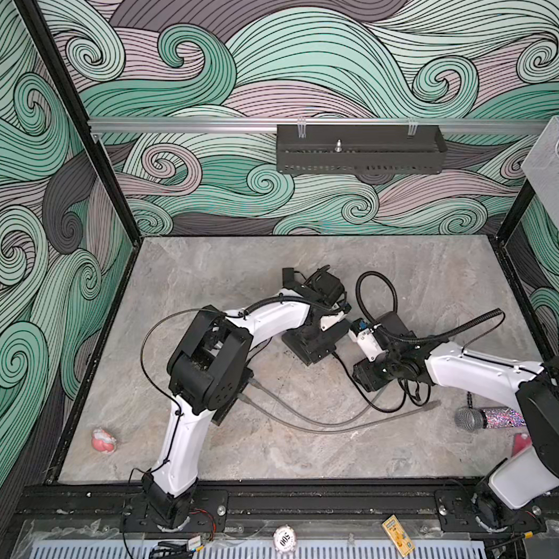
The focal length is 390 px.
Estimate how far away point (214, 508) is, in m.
0.75
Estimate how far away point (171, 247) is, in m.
1.23
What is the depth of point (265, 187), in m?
1.16
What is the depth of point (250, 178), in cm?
114.1
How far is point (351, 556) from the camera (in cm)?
70.5
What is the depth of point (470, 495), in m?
0.76
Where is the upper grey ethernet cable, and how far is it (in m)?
(289, 406), 0.886 m
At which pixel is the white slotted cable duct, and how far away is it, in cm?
(293, 553), 70.6 cm
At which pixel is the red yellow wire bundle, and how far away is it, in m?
(214, 529), 0.719 m
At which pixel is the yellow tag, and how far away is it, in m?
(405, 544), 0.701 m
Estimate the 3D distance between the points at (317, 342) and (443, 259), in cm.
54.2
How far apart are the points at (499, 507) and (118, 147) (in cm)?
117.2
